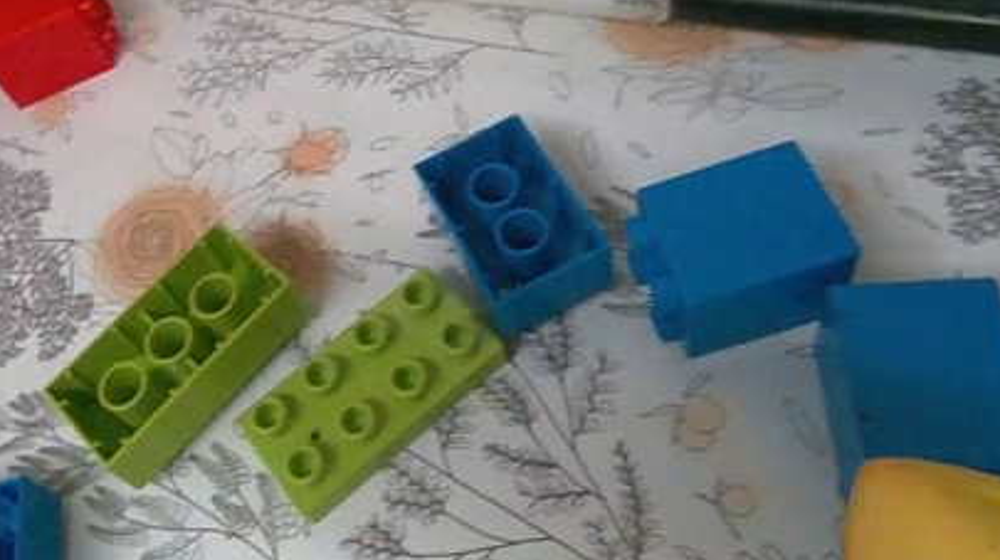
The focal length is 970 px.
If a cloth is pulled across the picture starting from the right edge, which gets covered first: the blue lego @ (741, 242) or the blue brick @ (534, 250)?
the blue lego
If the blue lego @ (741, 242) is pushed straight away from the blue brick @ (534, 250), which way does the blue lego @ (741, 242) slide in the image, right or left?
right
